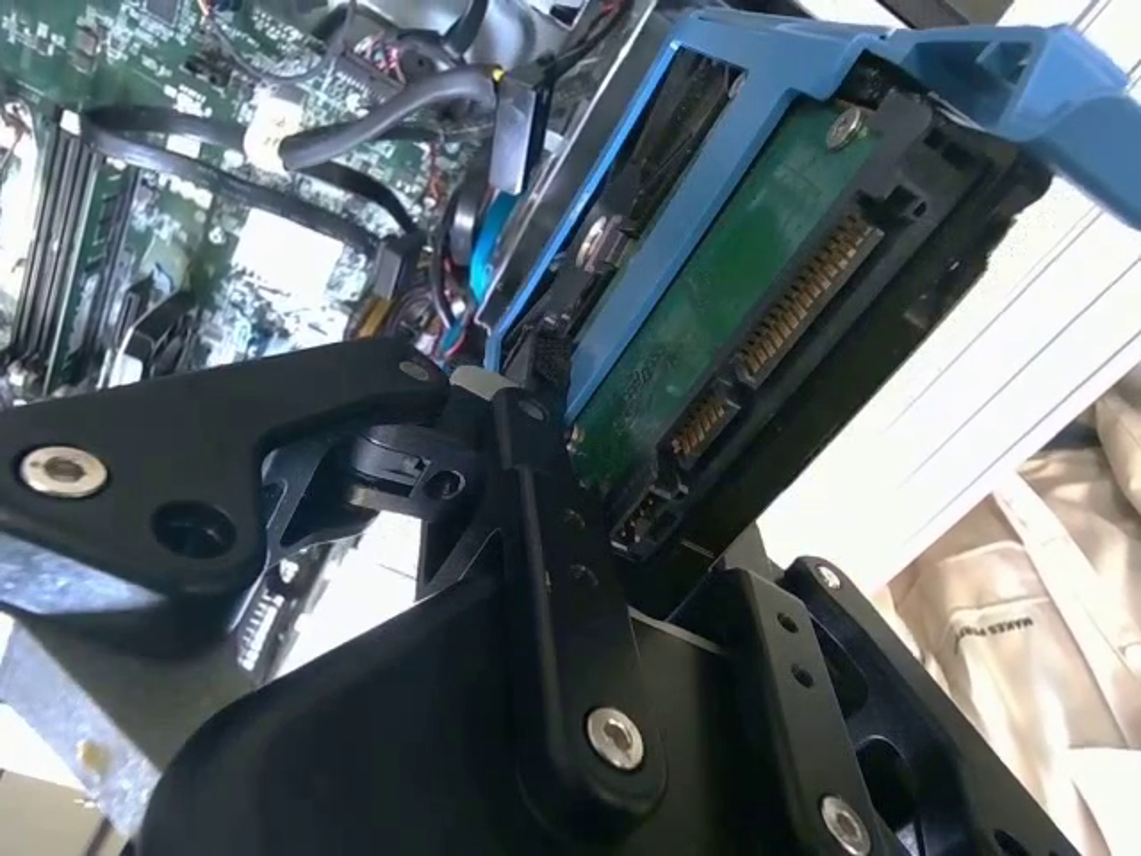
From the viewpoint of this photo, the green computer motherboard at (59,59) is 30.6 cm away.
